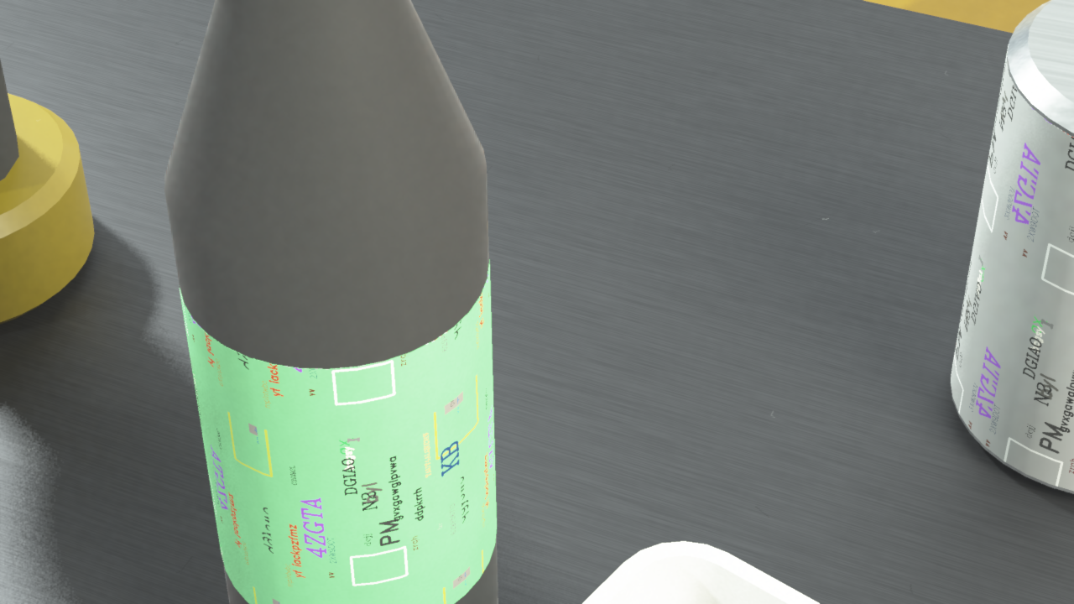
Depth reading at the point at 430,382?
37.8 cm.
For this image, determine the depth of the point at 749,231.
58.2 cm.
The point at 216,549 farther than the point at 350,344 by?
12.5 cm.
